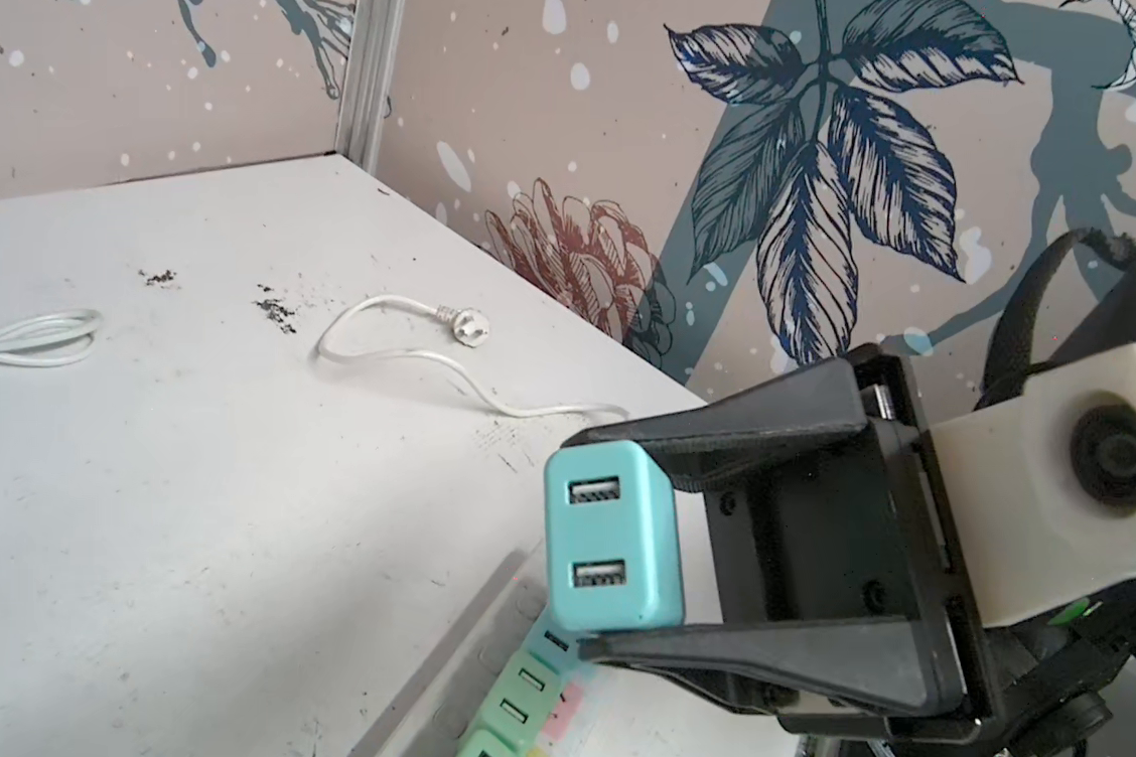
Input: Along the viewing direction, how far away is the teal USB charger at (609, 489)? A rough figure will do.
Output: 16 cm
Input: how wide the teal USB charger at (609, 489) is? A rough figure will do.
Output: 3 cm
